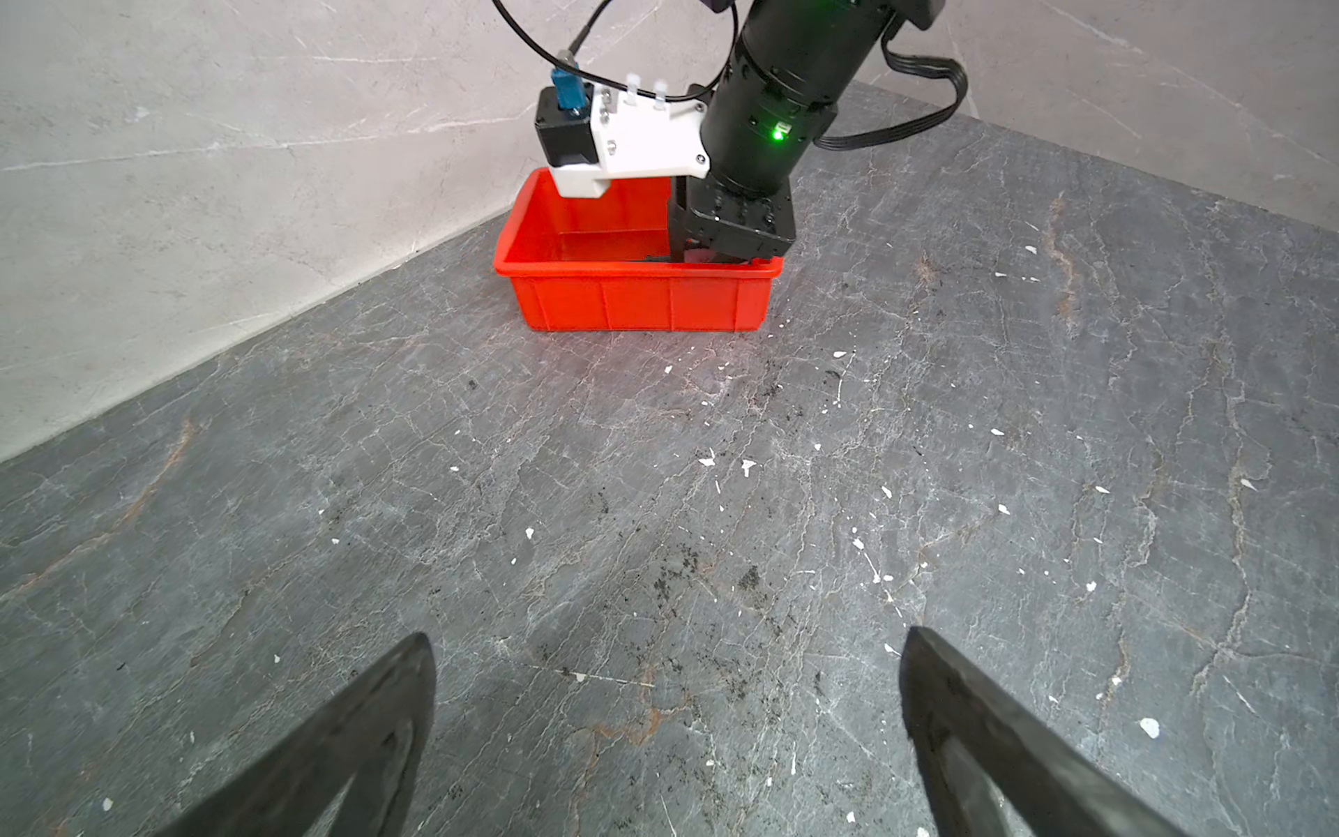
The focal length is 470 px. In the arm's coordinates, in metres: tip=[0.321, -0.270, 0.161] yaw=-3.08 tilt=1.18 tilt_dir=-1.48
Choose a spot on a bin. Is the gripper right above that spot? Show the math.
Bin: pixel (636, 301)
Spot straight below the gripper: (690, 765)
Error right in the picture ≈ -0.026 m
Error up in the picture ≈ 0.248 m
Picture right, in the arm's axes = (cos(yaw), sin(yaw)) = (cos(-3.08), sin(-3.08)) = (-0.998, -0.062)
Picture up, in the arm's axes = (-sin(yaw), cos(yaw)) = (0.062, -0.998)
Move = error right × picture right + error up × picture up = -0.026 × (-0.998, -0.062) + 0.248 × (0.062, -0.998) = (0.041, -0.246) m
Target = tip + move = (0.321, -0.270) + (0.041, -0.246) = (0.362, -0.516) m
Length of the move = √(0.041² + (-0.246)²) = 0.249 m
Lined up (within 0.02 m)? 0.249 ≥ 0.02, so no
